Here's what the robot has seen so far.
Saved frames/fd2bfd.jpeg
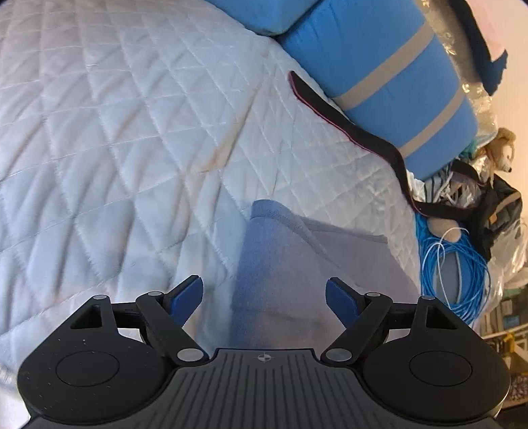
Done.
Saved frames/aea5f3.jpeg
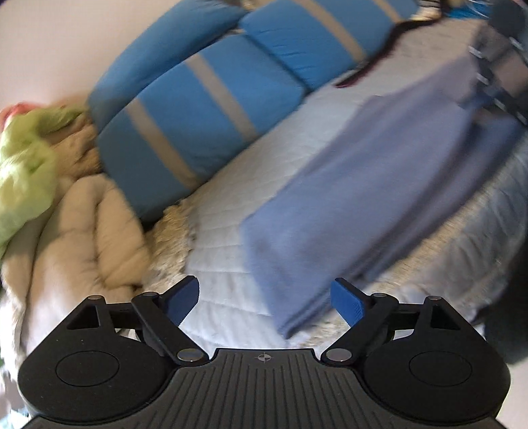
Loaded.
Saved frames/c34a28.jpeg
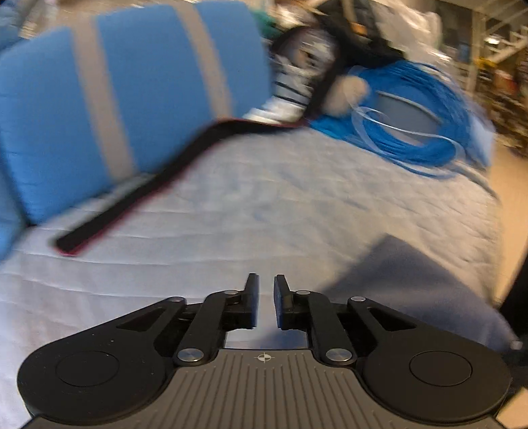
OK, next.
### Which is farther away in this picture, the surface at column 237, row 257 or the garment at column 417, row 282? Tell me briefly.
The surface at column 237, row 257 lies farther out.

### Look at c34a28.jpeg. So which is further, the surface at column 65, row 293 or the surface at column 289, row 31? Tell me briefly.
Probably the surface at column 289, row 31.

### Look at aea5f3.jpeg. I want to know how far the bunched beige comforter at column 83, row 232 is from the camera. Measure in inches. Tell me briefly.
It's roughly 17.0 inches from the lens.

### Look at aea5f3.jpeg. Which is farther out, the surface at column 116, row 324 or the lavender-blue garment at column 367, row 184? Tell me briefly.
The lavender-blue garment at column 367, row 184, it's more distant.

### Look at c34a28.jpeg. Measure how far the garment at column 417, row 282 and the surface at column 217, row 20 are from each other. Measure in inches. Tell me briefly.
Straight line: 22.6 inches.

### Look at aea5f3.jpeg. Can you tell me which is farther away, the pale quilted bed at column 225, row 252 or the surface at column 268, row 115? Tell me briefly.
The surface at column 268, row 115 is further.

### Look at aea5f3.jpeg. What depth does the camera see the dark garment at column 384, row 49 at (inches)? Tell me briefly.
Around 21.2 inches.

